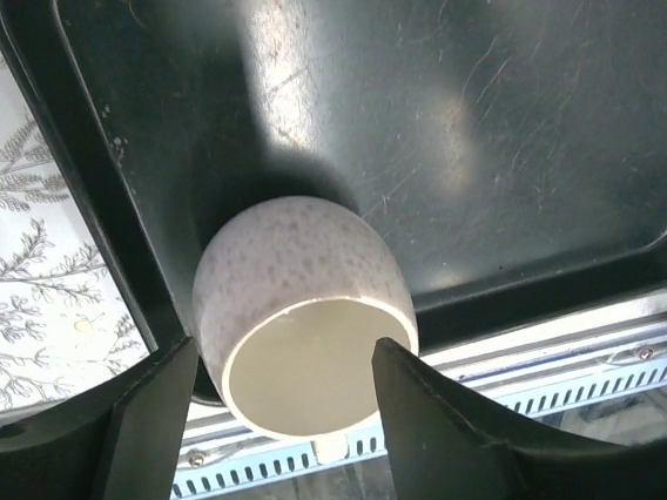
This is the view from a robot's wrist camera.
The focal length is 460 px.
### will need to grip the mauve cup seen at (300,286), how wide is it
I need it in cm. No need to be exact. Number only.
9

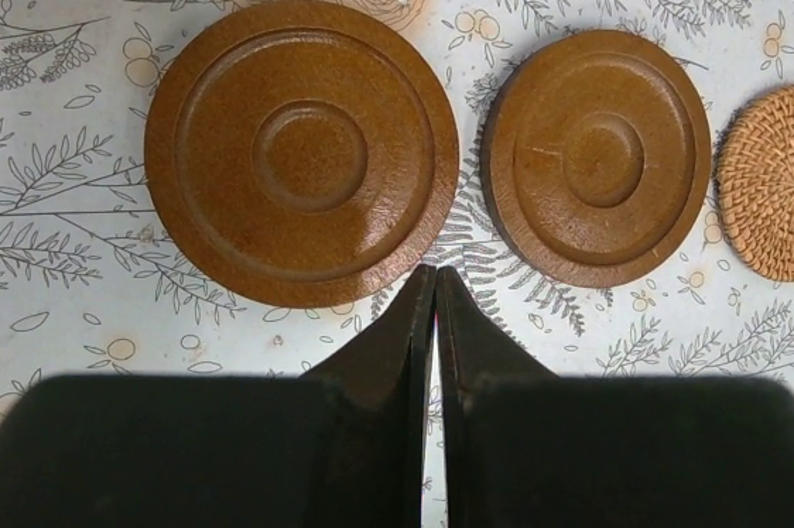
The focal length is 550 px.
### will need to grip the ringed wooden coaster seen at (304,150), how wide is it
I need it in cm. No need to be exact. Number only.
11

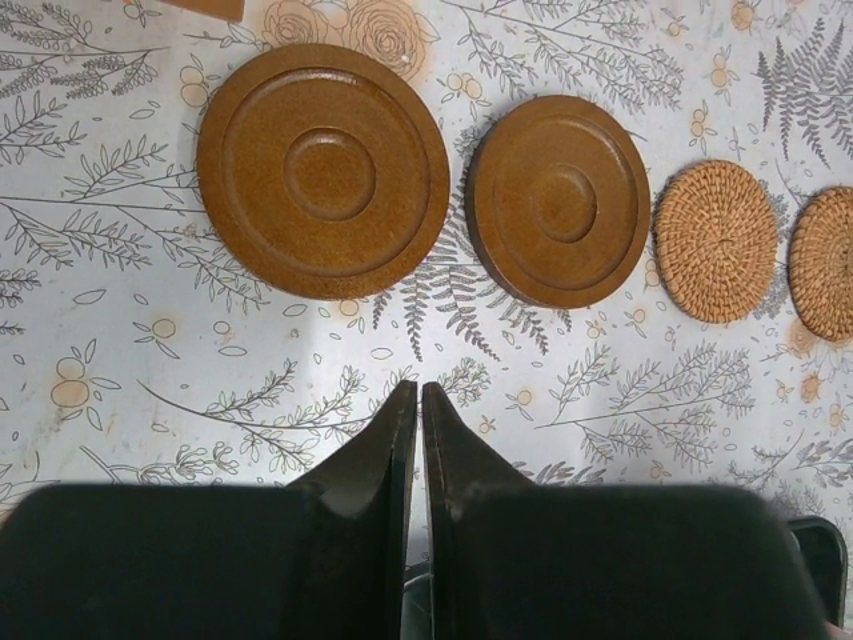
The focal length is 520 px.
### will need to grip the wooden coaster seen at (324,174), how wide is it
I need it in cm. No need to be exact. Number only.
11

